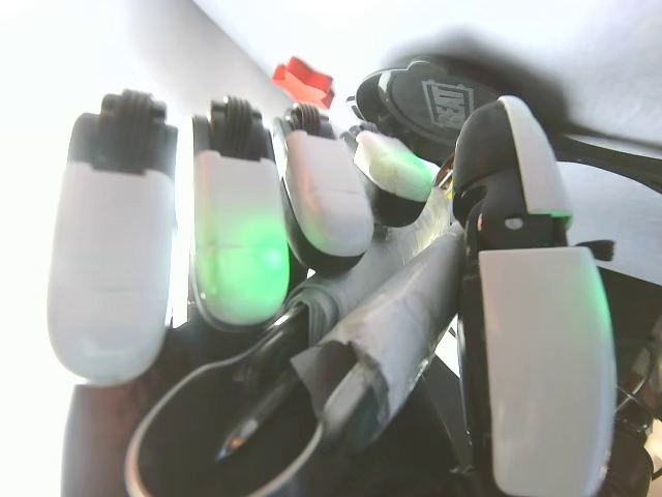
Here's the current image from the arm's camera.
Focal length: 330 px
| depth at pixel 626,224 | 36.2 centimeters |
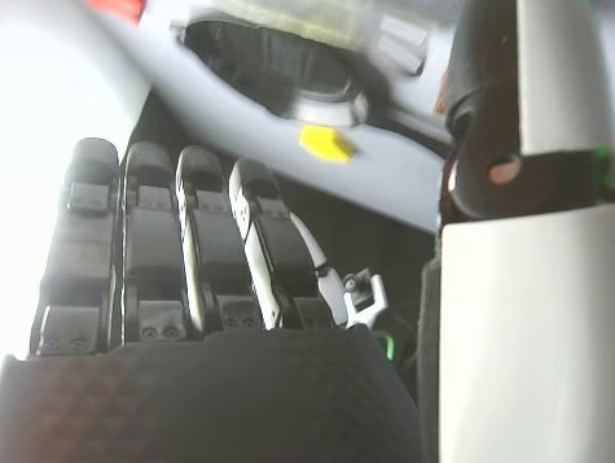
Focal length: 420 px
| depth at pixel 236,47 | 38.6 centimeters |
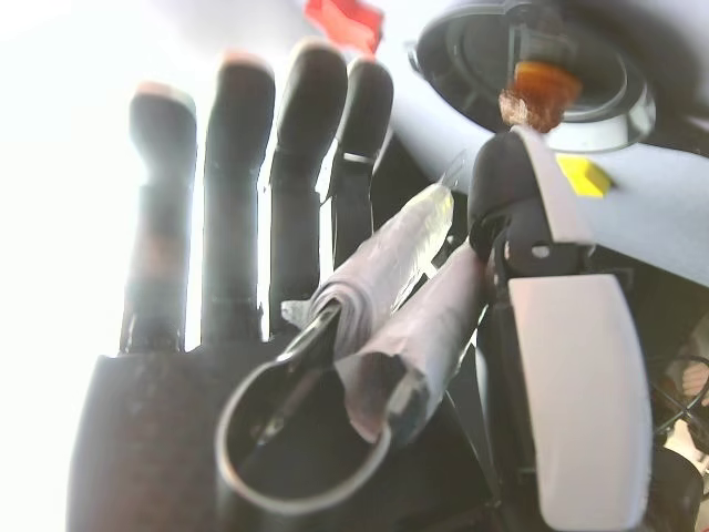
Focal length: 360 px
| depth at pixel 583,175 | 34.4 centimeters |
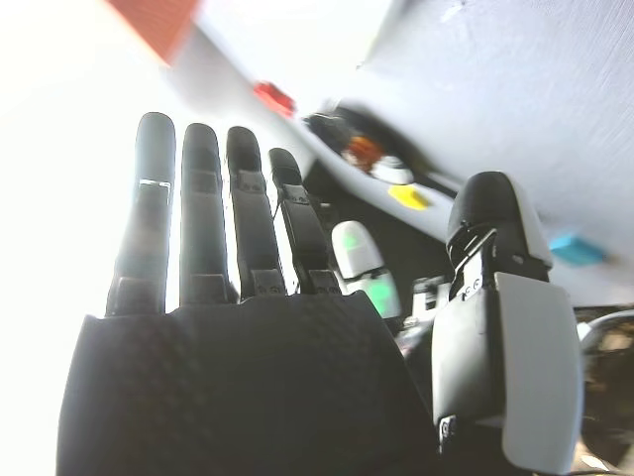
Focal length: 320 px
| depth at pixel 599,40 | 12.7 centimeters |
